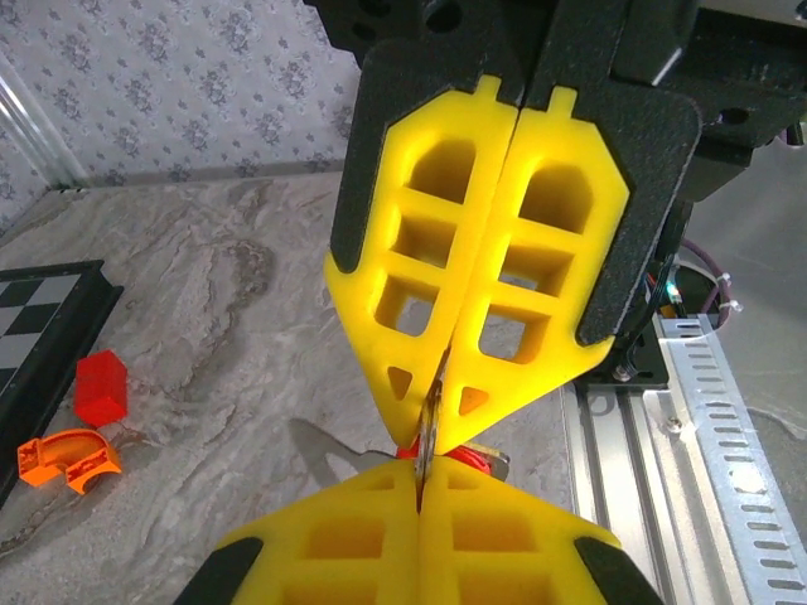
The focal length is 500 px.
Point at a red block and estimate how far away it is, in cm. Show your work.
Location: (98, 372)
Endpoints: (100, 352), (100, 425)
Size in the image = 425 - 352 = 73 px
Actual size ≈ 6.6 cm
Distance = focal length · actual size / size in the image = 500 · 6.6 / 73 = 45.2 cm
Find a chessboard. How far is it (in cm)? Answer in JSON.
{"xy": [57, 305], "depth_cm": 47.9}
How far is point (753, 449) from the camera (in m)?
0.338
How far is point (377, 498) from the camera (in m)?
0.075
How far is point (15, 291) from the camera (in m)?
0.505
